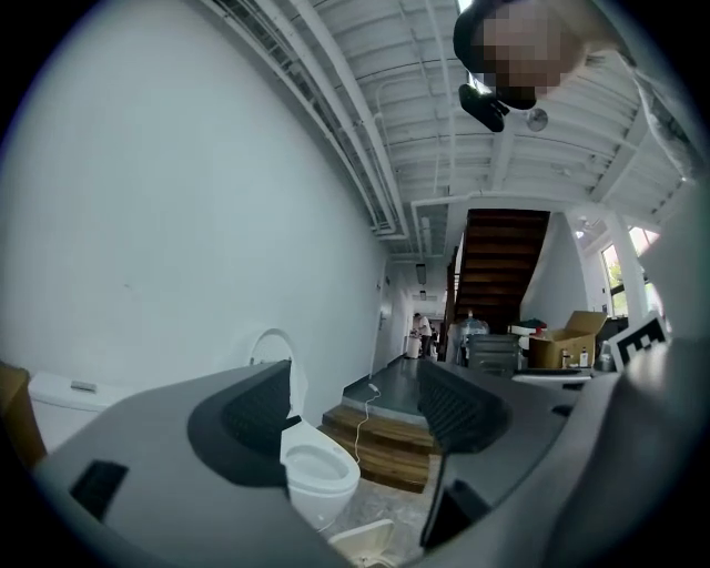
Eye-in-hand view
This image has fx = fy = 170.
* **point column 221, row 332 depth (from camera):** 62.6 centimeters.
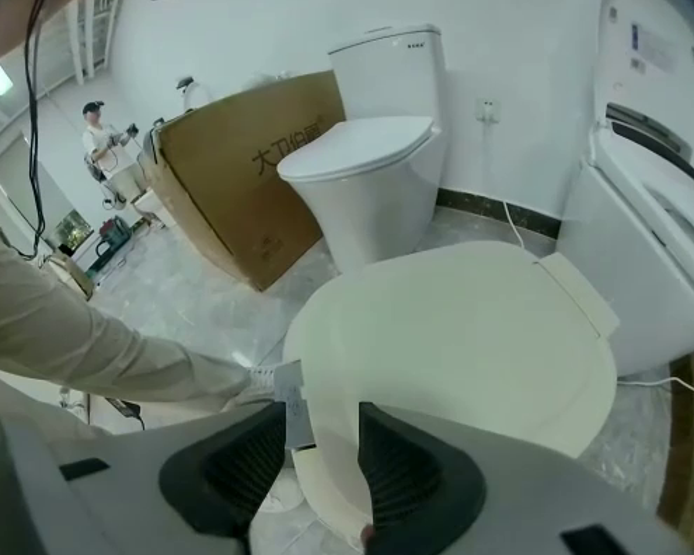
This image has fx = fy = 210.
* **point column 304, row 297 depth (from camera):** 72.1 centimeters.
